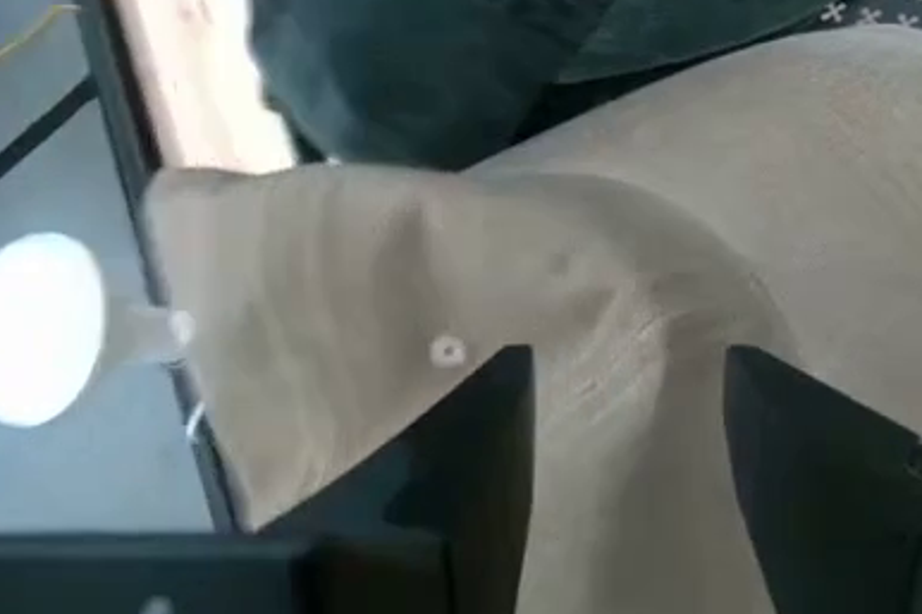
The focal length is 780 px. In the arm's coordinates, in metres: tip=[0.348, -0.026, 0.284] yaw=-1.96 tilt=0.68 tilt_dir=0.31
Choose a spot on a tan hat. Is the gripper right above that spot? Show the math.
Tan hat: pixel (822, 206)
Where the gripper would land: (680, 384)
Offset right in the picture: about 0.016 m
Offset up in the picture: about 0.038 m
Picture right, in the arm's axes = (cos(yaw), sin(yaw)) = (cos(-1.96), sin(-1.96)) = (-0.379, -0.925)
Picture up, in the arm's axes = (-sin(yaw), cos(yaw)) = (0.925, -0.379)
Move = offset right * picture right + offset up * picture up = 0.016 * (-0.379, -0.925) + 0.038 * (0.925, -0.379) = (0.029, -0.029) m
Goal = tip + move = (0.348, -0.026) + (0.029, -0.029) = (0.377, -0.055) m
Length of the move = sqrt(0.029^2 + (-0.029)^2) = 0.041 m
Lined up (within 0.02 m)? 0.041 >= 0.02, so no
